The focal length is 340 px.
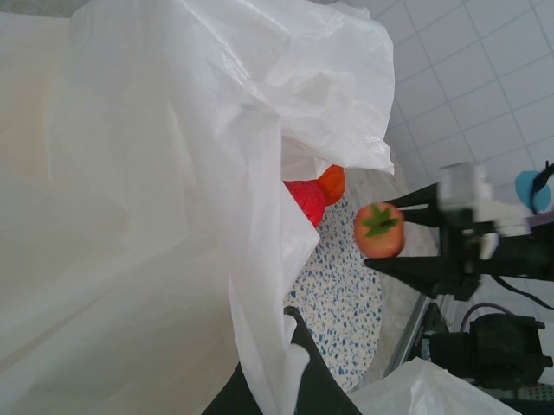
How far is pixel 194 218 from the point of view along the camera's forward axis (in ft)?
0.921

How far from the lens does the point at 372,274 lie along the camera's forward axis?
0.467m

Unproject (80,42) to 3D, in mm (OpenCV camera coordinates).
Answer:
(-149, -127, 256)

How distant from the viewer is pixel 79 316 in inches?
8.11

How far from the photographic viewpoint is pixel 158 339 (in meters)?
0.237

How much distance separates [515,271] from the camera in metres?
0.299

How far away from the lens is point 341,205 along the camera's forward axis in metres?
0.465

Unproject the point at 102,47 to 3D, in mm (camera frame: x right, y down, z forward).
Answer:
(-134, -126, 260)

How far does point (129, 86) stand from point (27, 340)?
0.609 ft

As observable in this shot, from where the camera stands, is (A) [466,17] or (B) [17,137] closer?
(B) [17,137]

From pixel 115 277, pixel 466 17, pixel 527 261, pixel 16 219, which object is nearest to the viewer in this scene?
pixel 16 219

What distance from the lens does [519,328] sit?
1.413 ft

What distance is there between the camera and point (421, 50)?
25.57 inches

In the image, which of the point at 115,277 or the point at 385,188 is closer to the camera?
the point at 115,277

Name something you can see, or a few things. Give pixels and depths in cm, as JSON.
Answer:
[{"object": "speckled plate", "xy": [338, 295], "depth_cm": 39.9}]

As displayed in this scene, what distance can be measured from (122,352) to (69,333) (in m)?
0.035

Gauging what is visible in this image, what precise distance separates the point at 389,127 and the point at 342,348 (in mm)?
509

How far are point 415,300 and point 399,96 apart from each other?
0.409 m
